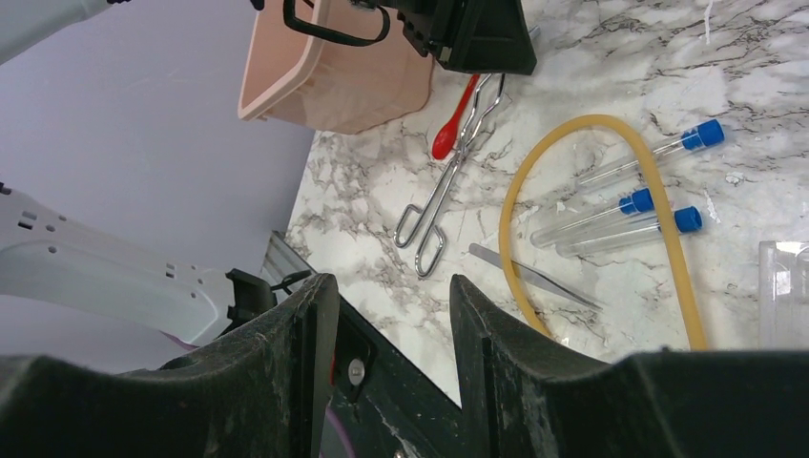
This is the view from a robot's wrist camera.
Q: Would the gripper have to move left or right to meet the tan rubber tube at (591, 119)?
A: right
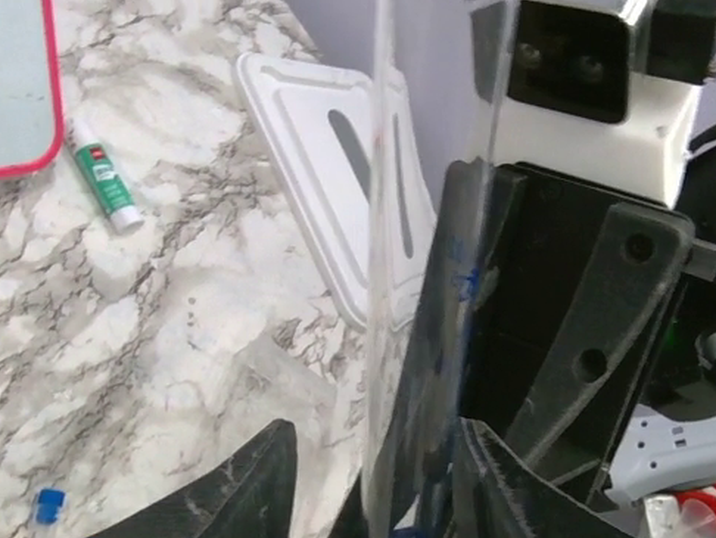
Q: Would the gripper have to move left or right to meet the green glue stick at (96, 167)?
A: left
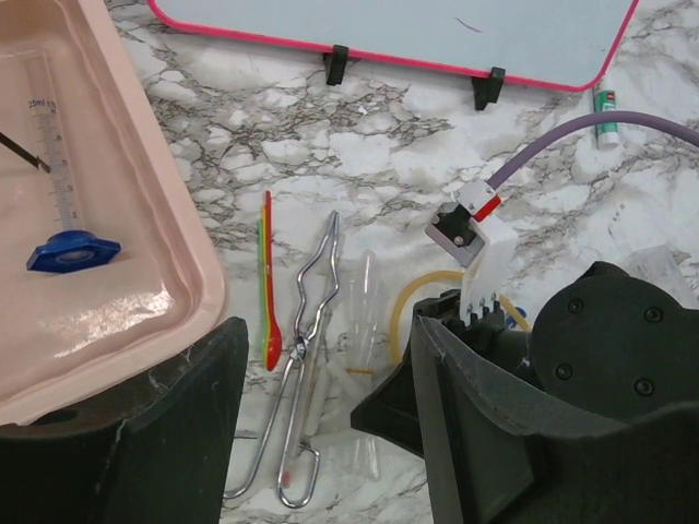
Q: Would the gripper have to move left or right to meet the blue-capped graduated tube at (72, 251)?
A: left
